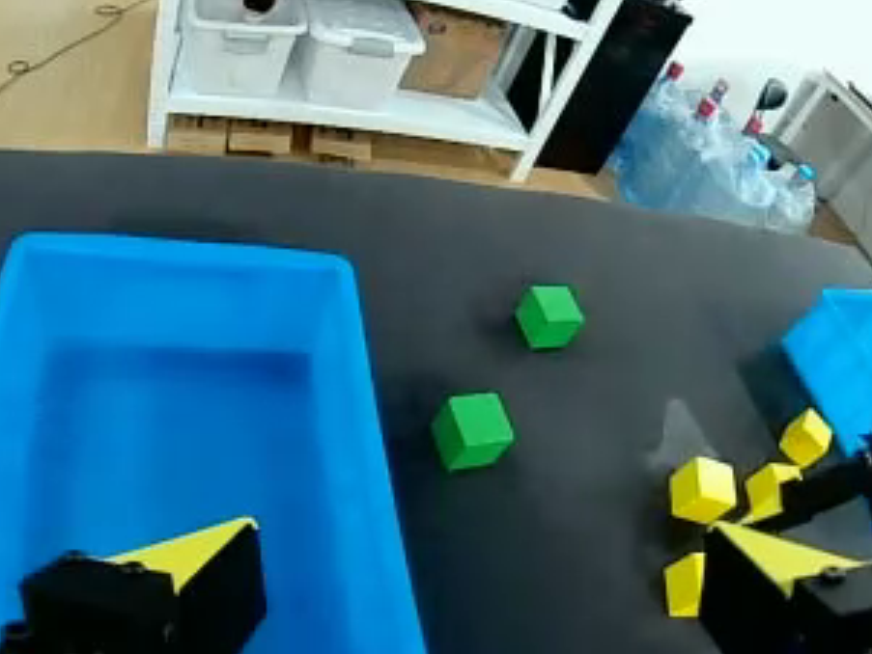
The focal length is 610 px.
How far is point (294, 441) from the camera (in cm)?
29.4
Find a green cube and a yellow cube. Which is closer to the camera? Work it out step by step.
Green cube: at (473, 432), depth ≈ 31.2 cm
Yellow cube: at (705, 481), depth ≈ 34.5 cm
Compare the depths: 31.2 < 34.5
Closer: green cube
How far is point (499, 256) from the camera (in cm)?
46.1
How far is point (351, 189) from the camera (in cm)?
44.6
